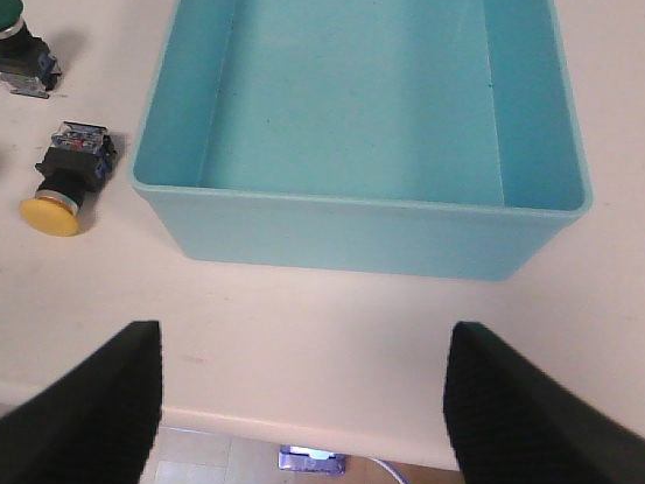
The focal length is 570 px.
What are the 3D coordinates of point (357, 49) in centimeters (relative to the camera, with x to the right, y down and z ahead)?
(2.9, -16.0, 47.4)

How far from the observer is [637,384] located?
35.9cm

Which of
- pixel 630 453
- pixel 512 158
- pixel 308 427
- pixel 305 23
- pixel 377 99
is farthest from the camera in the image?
pixel 305 23

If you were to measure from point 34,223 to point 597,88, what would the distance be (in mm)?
435

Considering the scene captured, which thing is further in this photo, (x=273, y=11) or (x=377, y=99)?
(x=273, y=11)

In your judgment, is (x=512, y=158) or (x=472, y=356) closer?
(x=472, y=356)

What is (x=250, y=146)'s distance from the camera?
42.6 centimetres

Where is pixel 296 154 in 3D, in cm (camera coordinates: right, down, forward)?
(-1.9, -6.5, 42.3)

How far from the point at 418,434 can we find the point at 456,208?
140mm

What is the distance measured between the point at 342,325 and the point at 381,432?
67 mm

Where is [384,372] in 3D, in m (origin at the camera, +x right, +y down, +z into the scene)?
(0.038, 0.080, 0.357)

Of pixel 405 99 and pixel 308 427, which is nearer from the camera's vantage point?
pixel 308 427

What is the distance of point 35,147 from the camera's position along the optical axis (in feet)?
1.398

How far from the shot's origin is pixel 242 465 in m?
1.069

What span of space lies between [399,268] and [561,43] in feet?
0.540

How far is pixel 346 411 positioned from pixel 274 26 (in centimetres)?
32.2

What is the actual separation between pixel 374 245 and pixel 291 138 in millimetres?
132

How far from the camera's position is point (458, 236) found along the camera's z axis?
318mm

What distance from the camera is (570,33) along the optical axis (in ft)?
1.616

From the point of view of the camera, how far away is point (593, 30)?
1.621 ft

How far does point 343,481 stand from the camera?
3.506ft

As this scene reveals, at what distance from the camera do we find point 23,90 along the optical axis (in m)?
0.444

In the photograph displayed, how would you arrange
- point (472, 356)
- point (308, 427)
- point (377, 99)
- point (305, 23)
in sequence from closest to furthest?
point (472, 356), point (308, 427), point (377, 99), point (305, 23)
